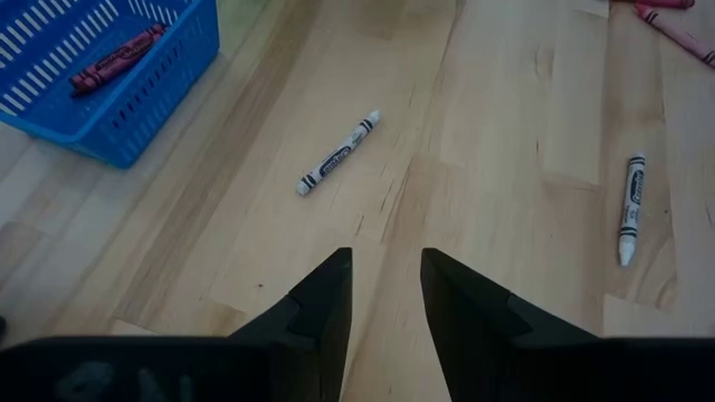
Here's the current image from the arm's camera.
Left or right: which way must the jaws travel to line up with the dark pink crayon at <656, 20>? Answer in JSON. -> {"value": "right"}
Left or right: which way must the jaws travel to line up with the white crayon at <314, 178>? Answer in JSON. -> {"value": "left"}
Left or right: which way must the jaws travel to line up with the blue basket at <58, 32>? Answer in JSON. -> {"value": "left"}
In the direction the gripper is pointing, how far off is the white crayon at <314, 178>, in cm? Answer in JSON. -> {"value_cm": 13.6}
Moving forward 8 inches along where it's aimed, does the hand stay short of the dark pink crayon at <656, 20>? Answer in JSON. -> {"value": true}
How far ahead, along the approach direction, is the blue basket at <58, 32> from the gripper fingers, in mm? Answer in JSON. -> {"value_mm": 186}
